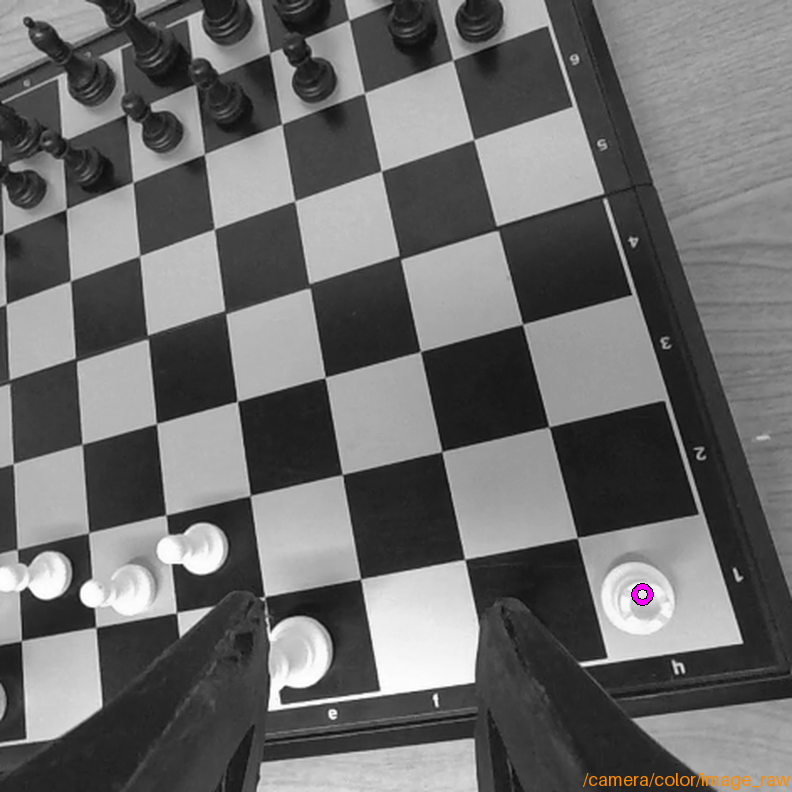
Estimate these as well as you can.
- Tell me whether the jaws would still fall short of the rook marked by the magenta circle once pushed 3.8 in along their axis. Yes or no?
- No
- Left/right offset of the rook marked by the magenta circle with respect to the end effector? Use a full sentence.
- I need to move sideways to line up with the rook marked by the magenta circle, and the move is 2 in right.
